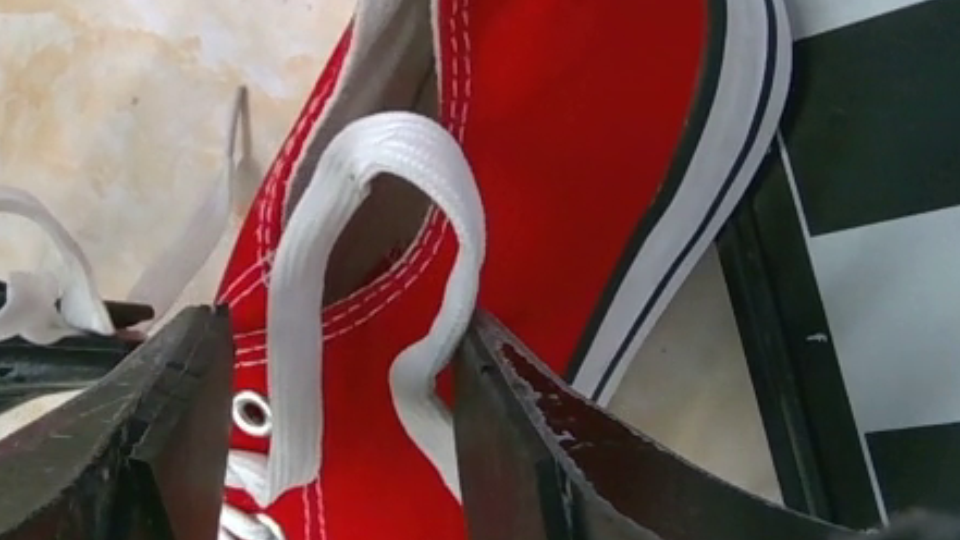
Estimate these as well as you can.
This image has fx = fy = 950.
If y grows downward from the top of the photo, does the white shoelace @ (x=401, y=144) have a smaller y than the shoe @ (x=567, y=25)?
No.
If the items were numbered upward starting from the bottom of the picture, which of the shoe @ (x=567, y=25) or the white shoelace @ (x=401, y=144) gets the smaller number?
The white shoelace.
From the camera's viewpoint, should the shoe @ (x=567, y=25) be moved right or left to close the sideways gap to the white shoelace @ (x=401, y=144)?
Left.
If someone who confuses left with right were asked to point at the object on the right here, which would they point at, the shoe @ (x=567, y=25) or the white shoelace @ (x=401, y=144)?
The white shoelace.
